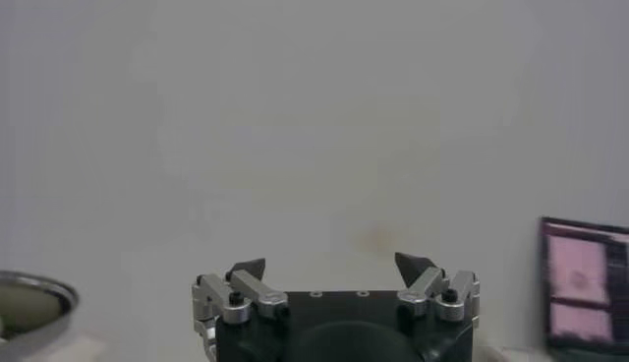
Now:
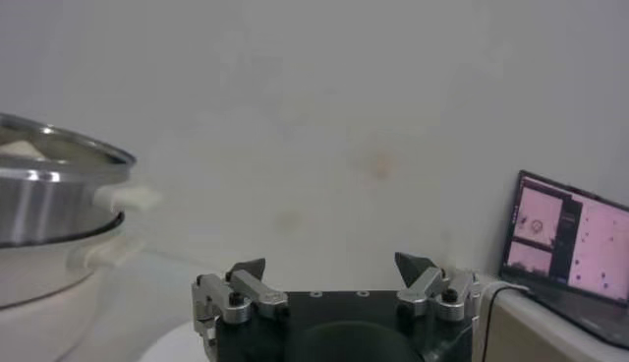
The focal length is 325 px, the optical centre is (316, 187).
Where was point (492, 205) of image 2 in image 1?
[517, 263]
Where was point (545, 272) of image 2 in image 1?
[606, 338]
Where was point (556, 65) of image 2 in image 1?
[550, 98]
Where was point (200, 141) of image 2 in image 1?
[180, 247]
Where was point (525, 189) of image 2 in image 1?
[552, 238]
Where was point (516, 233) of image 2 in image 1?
[554, 293]
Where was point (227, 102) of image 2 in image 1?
[204, 202]
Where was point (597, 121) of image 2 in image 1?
[614, 147]
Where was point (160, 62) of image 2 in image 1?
[134, 173]
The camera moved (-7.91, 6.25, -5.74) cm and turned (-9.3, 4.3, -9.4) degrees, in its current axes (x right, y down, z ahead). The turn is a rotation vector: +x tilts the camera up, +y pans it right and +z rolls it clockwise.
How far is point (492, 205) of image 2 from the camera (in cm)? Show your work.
Match in image 1: (517, 263)
Lens distortion: small
Corrected for the turn = (517, 263) rotated by (9.3, -4.3, 9.4) degrees = (470, 235)
Parallax in y = 235 - 205 = 30 px
Pixels from centre = 235 - 187 = 48 px
Depth = (focal length × move down - pixels from centre × move ahead) / parallax = (325 × 6.25 - 48 × (-5.74)) / 30 = (2031.25 - (-275.52)) / 30 = 2306.77 / 30 = 76.9 cm
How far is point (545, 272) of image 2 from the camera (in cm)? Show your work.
Match in image 1: (606, 338)
Lens distortion: small
Corrected for the turn = (606, 338) rotated by (9.3, -4.3, 9.4) degrees = (528, 309)
Parallax in y = 309 - 272 = 37 px
Pixels from centre = 309 - 187 = 122 px
Depth = (focal length × move down - pixels from centre × move ahead) / parallax = (325 × 6.25 - 122 × (-5.74)) / 37 = (2031.25 - (-700.28)) / 37 = 2731.53 / 37 = 73.8 cm
